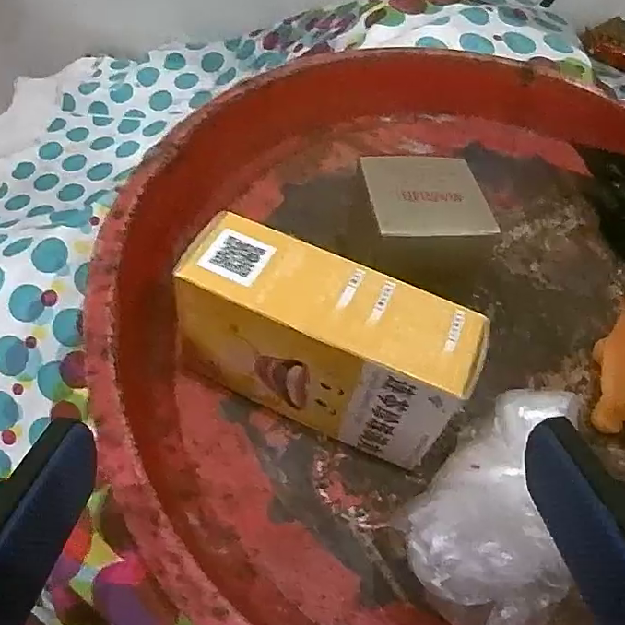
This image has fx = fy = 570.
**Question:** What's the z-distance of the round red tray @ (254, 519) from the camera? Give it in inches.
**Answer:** The camera is 6.3in from the round red tray @ (254, 519).

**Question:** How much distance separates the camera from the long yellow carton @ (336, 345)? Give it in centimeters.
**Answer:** That's 14.4cm.

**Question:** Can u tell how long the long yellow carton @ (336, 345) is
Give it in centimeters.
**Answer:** I'd put the long yellow carton @ (336, 345) at 8.5cm.

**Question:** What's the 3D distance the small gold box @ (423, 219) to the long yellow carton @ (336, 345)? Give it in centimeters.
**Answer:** Estimated: 6.6cm.

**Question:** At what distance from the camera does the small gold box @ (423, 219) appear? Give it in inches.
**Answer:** It's about 7.5in away.

